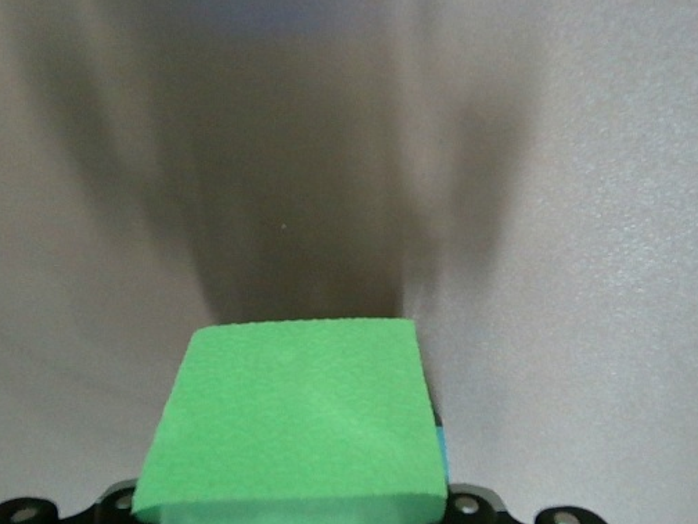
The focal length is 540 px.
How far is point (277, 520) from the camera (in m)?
0.10
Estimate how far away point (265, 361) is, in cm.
13.4
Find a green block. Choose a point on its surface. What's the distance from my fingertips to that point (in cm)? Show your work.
Where the fingertips would meet: pixel (312, 469), depth ≈ 16.4 cm
Green block: pixel (294, 469), depth ≈ 10.4 cm
Forward = object depth − fingertip depth = 10.4 − 16.4 = -6.0 cm
Right of the fingertips ≈ 0.0 cm
Down from the fingertips ≈ -2.3 cm
Total distance = √(forward² + right² + down²) = √((-6.0)² + 0.0² + (-2.3)²) = 6.4 cm
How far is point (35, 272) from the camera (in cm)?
20.5
